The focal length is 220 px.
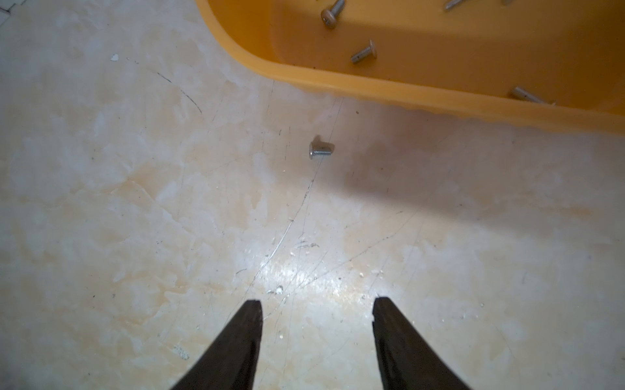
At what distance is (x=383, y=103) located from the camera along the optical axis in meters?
0.150

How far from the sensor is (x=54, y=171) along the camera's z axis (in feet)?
0.672

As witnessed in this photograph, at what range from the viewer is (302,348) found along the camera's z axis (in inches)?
7.25

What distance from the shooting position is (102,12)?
6.95 inches

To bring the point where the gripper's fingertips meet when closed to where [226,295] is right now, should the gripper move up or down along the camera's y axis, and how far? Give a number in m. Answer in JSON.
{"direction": "down", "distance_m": 0.033}

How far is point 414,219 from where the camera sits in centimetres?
15.6

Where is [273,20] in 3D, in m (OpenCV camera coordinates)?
(-0.027, -0.109, 0.148)

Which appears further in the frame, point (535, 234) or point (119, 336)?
point (119, 336)

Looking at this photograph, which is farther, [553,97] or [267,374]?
[267,374]

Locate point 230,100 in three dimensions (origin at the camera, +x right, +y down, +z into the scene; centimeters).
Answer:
(-6.4, -6.6, 16.8)

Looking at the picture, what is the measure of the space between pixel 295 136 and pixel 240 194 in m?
0.063

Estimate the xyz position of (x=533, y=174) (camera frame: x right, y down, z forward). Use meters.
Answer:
(0.142, -0.011, 0.141)

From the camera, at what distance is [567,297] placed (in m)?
0.146

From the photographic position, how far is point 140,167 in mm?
189

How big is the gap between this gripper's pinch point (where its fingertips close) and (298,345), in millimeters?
114

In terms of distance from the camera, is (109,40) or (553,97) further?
(109,40)

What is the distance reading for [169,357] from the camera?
20.9 centimetres

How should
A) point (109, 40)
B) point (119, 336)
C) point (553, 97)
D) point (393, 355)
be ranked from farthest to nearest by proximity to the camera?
point (119, 336)
point (109, 40)
point (553, 97)
point (393, 355)

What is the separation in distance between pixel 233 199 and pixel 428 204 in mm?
147

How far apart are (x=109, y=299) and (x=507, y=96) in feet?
1.186

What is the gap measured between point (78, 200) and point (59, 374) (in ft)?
0.616

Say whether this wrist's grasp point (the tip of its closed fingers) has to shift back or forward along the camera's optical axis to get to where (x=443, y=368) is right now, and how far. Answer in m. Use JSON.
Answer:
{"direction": "back", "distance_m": 0.034}

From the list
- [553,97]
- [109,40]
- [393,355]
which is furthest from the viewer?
[109,40]

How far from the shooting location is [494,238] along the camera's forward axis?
0.490 feet

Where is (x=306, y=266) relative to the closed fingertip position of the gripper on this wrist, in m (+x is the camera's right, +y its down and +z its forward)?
(-0.006, 0.005, 0.079)

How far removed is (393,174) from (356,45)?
0.084 m

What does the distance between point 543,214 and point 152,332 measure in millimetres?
331
